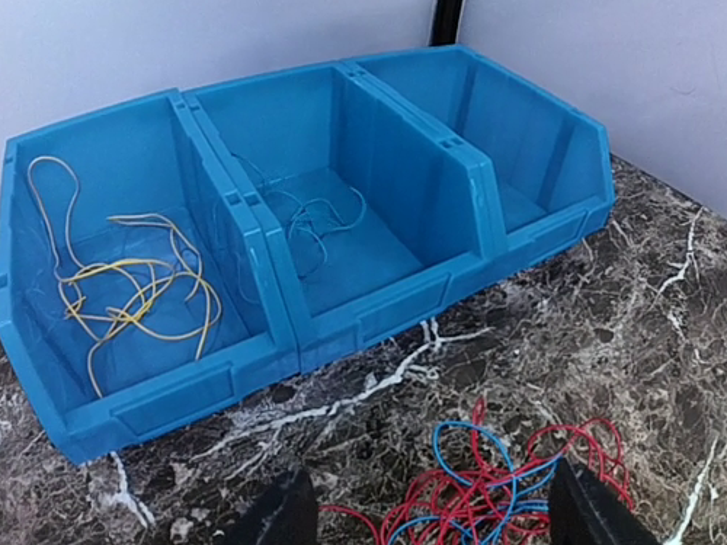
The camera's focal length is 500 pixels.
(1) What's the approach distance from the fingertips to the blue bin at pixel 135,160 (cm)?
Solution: Roughly 29.3 centimetres
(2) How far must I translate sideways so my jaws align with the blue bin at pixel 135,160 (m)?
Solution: Left: 0.242 metres
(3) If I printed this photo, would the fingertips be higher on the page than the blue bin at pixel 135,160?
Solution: No
